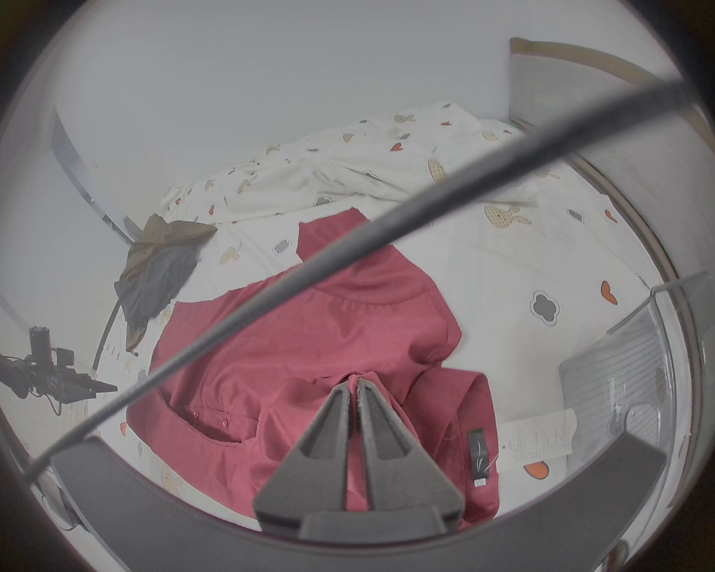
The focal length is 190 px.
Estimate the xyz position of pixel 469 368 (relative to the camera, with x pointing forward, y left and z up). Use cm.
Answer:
(18.5, -12.5, -9.0)

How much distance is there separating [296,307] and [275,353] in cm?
7.3

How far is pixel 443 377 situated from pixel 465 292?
120 mm

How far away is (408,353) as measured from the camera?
0.544 feet

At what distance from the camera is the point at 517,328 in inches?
7.46

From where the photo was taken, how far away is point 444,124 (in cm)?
46.0

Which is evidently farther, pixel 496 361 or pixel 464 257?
pixel 464 257

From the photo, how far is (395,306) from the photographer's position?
0.788 feet

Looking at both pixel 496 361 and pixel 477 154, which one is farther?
pixel 477 154

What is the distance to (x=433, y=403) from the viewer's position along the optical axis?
0.154 metres

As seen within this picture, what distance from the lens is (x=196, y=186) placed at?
74.8 cm

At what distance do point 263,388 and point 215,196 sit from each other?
0.843m

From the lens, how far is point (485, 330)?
0.201 metres

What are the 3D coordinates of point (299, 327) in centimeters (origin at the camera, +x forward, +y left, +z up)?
(25.5, 7.8, -5.7)

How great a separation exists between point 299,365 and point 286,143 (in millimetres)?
972

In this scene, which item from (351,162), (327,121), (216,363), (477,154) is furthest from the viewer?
(327,121)

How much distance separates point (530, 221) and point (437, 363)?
31.3 centimetres

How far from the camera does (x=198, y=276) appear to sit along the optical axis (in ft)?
1.433

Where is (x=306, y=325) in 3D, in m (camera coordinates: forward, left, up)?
(0.253, 0.068, -0.053)

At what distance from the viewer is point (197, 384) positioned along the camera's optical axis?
9.63 inches

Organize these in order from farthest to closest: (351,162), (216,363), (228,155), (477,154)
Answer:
(228,155) → (351,162) → (477,154) → (216,363)

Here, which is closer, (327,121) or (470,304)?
(470,304)

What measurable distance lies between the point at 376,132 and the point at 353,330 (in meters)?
0.645
